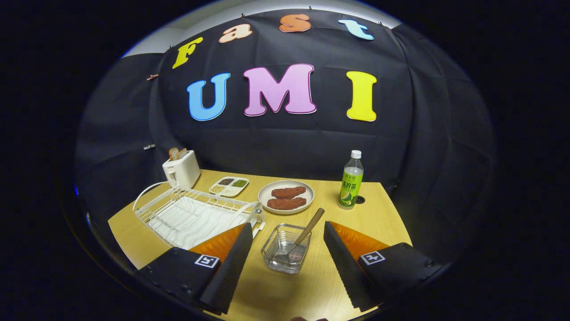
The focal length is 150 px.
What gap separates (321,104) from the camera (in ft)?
1.945

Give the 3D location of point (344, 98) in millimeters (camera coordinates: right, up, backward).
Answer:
(253, 357, -564)

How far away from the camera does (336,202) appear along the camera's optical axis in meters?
0.463

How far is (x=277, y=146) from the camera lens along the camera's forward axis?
0.696 metres

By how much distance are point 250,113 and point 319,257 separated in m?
0.702

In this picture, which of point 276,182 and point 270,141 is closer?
point 276,182

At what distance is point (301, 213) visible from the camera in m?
0.424

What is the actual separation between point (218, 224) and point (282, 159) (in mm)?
459

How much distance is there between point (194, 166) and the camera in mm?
641

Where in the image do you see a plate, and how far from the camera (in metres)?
[265,195], 0.514 metres

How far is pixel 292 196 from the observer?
0.498 meters

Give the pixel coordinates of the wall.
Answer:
(427, 134)

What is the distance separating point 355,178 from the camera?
375mm

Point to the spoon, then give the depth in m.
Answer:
(305, 236), 0.240 m

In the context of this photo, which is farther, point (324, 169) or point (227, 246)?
point (324, 169)

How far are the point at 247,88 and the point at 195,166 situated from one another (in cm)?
52.0

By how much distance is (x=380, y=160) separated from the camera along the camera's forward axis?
2.166 feet

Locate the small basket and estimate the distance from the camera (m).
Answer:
[285,253], 0.260 m

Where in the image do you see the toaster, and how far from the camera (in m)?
[181, 170], 0.511 m

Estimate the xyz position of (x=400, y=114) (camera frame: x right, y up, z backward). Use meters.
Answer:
(0.582, 0.308, -0.543)

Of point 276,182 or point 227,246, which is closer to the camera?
point 227,246

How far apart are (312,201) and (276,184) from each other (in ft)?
0.542

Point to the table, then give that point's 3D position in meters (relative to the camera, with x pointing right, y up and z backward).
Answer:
(356,214), at (0.211, -0.169, -0.393)
